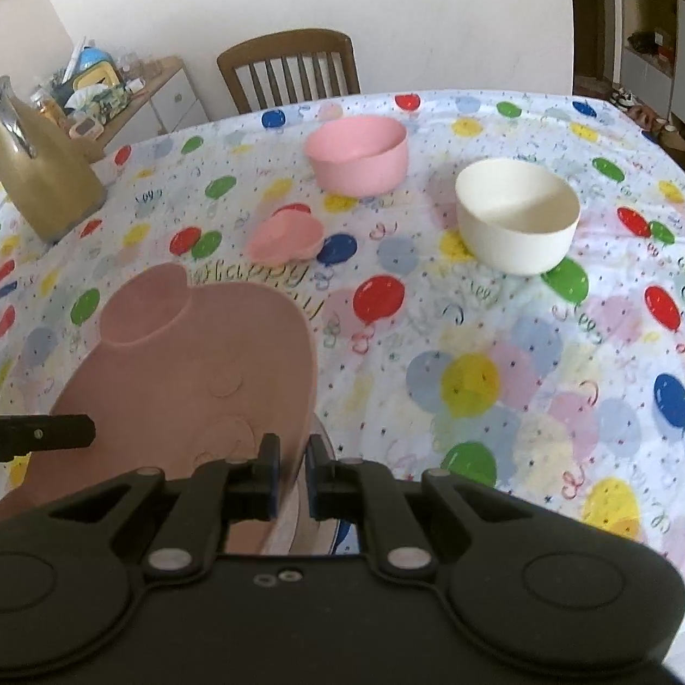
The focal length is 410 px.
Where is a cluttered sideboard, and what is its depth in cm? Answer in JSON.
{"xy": [120, 97], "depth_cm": 84.2}
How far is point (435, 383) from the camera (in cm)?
27.4
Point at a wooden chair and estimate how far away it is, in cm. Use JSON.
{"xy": [289, 67], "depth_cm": 106.2}
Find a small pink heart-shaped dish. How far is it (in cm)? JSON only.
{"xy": [283, 238], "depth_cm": 37.6}
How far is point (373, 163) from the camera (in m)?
0.362
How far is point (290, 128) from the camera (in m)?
0.547
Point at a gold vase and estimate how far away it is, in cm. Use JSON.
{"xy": [38, 165], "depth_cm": 46.6}
